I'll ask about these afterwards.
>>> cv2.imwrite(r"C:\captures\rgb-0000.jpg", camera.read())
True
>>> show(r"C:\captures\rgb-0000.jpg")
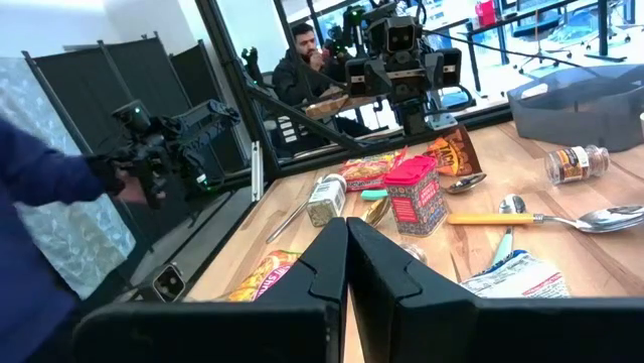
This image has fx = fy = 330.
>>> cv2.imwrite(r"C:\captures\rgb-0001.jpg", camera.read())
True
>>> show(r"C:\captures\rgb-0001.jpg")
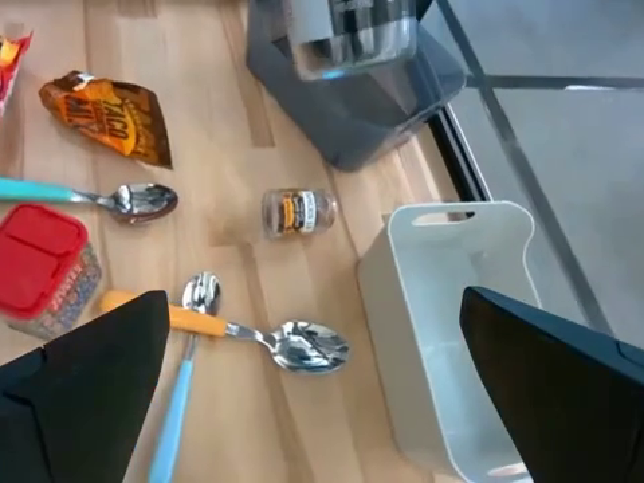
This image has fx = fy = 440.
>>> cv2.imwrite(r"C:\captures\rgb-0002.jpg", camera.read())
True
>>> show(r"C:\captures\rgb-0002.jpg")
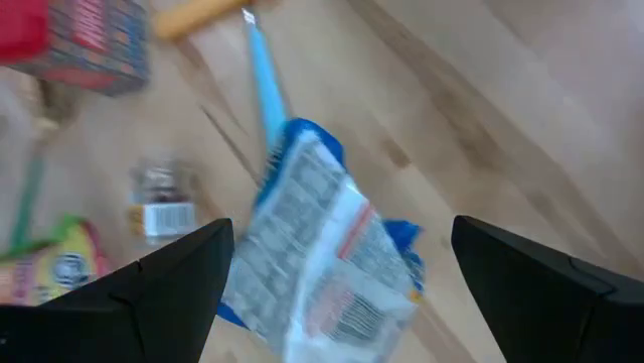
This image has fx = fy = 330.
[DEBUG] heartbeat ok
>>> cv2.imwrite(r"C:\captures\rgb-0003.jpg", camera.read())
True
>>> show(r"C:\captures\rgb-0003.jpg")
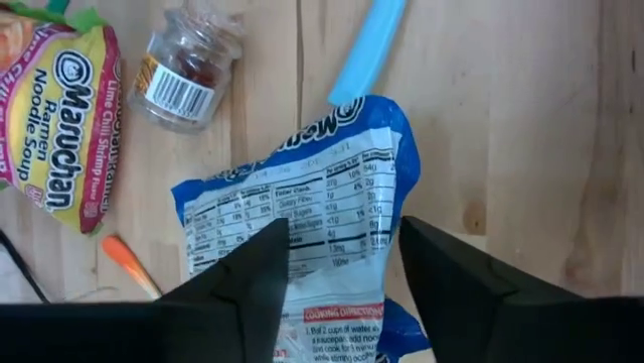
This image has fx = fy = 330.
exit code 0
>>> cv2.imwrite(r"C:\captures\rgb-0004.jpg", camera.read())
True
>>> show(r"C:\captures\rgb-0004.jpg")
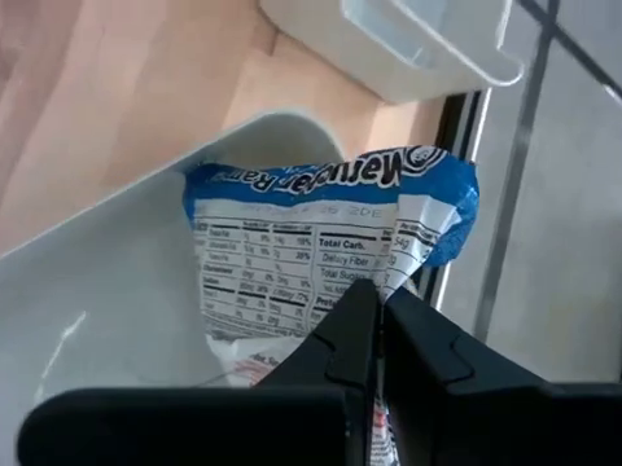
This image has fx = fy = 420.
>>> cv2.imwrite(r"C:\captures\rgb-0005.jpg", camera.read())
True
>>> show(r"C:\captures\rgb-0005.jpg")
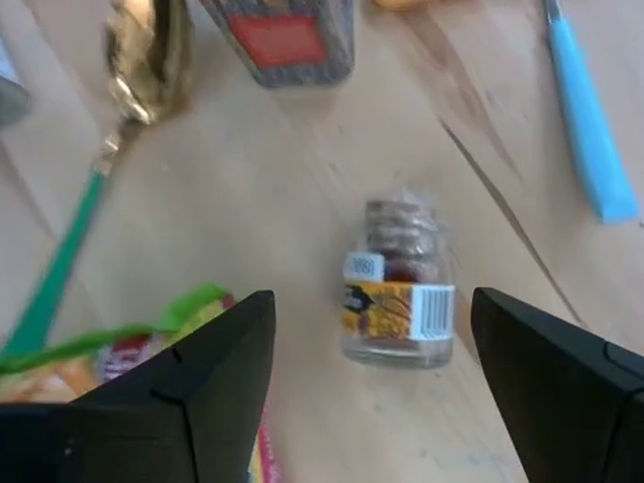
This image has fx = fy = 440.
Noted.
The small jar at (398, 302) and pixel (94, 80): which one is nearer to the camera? the small jar at (398, 302)
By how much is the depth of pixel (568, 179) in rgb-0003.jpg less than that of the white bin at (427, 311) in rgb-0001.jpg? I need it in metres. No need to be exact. 0.3 m
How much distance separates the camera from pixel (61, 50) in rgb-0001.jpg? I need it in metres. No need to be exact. 0.4 m
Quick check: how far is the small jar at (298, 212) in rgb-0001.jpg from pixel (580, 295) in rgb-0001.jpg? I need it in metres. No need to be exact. 1.6 m
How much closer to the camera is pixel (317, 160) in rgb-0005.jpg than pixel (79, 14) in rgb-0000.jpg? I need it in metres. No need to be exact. 2.5 m
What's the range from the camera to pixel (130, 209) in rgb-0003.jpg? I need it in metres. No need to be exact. 0.2 m
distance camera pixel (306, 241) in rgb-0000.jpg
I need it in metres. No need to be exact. 0.5 m
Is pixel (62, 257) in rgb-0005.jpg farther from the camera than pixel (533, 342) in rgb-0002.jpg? yep
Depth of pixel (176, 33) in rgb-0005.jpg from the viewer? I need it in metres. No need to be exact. 0.2 m
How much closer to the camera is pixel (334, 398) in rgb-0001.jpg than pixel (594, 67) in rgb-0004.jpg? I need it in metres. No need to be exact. 1.5 m
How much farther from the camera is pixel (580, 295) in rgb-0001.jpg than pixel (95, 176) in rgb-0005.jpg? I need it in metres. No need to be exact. 1.4 m
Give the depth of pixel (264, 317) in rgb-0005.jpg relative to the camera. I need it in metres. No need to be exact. 0.1 m
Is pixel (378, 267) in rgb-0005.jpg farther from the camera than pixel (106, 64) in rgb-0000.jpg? nope
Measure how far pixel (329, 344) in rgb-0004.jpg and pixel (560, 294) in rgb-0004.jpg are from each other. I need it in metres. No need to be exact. 2.0 m
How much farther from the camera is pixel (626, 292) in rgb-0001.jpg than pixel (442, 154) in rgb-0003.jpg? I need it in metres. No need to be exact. 1.6 m
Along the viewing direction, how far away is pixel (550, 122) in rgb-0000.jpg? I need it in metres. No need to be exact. 0.5 m
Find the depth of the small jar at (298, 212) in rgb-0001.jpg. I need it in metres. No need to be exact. 0.4 m
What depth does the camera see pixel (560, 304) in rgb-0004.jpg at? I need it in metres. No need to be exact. 1.8 m
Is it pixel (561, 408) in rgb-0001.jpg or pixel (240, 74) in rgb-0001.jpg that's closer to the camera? pixel (561, 408) in rgb-0001.jpg
